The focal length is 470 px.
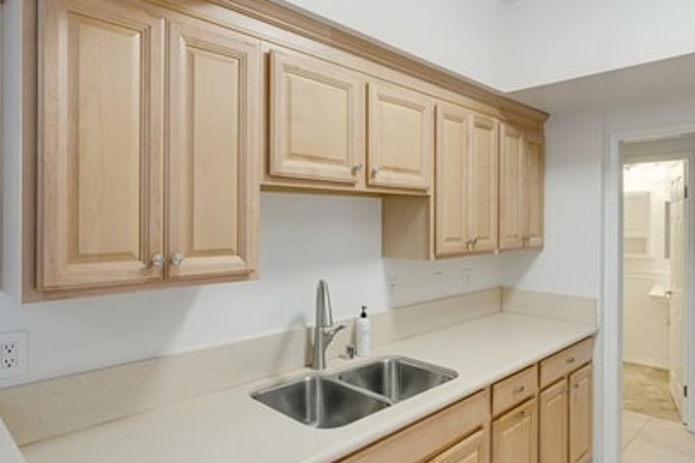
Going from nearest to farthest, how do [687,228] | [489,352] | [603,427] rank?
[489,352] → [603,427] → [687,228]

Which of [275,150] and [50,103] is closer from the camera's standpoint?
[50,103]

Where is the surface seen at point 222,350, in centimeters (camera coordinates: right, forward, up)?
(-45, 174, -43)

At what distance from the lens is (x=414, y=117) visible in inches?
79.4

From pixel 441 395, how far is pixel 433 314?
952 mm

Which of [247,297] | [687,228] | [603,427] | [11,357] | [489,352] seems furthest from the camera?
[687,228]

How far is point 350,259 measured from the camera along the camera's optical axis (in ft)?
7.27

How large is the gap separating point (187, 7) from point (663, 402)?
4.44m

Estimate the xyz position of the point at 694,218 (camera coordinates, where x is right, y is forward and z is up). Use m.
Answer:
(2.59, 3.29, 0.10)

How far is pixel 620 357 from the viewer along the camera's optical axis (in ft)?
9.03

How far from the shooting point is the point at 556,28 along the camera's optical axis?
2242mm

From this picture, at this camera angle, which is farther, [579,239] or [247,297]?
[579,239]

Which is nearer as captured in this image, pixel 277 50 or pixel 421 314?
pixel 277 50

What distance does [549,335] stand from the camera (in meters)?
2.49

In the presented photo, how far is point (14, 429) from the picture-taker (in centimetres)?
134

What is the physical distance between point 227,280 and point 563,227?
2.25 meters

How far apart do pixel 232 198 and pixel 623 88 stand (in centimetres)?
209

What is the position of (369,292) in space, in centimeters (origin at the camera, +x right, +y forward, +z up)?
(12, 230, -30)

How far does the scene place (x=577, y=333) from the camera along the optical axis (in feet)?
8.33

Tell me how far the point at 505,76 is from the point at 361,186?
1.20 meters

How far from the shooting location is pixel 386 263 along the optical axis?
93.4 inches

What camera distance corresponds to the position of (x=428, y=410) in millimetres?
1559

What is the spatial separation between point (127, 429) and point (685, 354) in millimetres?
3731
